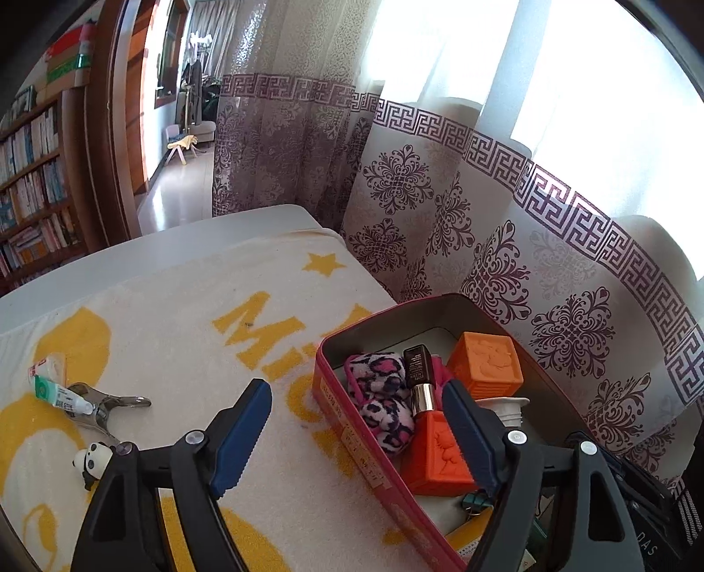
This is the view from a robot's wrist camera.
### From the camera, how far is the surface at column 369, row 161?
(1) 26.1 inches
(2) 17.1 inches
2

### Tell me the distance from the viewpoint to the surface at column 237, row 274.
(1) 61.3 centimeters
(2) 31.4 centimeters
2

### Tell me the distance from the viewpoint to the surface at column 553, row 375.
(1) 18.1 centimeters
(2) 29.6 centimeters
2

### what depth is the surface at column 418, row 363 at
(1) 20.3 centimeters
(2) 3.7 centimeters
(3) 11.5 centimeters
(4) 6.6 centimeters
1

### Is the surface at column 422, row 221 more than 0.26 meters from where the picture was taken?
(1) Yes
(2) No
1

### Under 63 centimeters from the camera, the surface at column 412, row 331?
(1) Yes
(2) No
1

